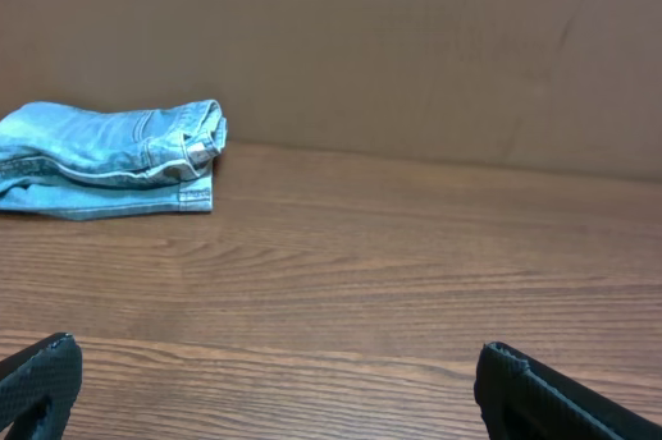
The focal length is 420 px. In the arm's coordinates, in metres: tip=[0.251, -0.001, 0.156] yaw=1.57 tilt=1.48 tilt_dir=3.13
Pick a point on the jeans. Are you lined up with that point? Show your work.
Jeans: pixel (68, 163)
Where the gripper would land, going straight down: below the image
Offset right in the image ≈ -0.199 m
Offset up in the image ≈ 0.310 m
Image right, in the arm's axes = (cos(yaw), sin(yaw)) = (cos(1.57), sin(1.57)) = (0.001, 1.000)
Image up, in the arm's axes = (-sin(yaw), cos(yaw)) = (-1.000, 0.001)
Move = offset right × image right + offset up × image up = -0.199 × (0.001, 1.000) + 0.310 × (-1.000, 0.001) = (-0.310, -0.199) m
Goal = tip + move = (0.251, -0.001) + (-0.310, -0.199) = (-0.059, -0.200) m
Length of the move = √((-0.310)² + (-0.199)²) = 0.368 m
Lined up (within 0.02 m)? 0.368 ≥ 0.02, so no
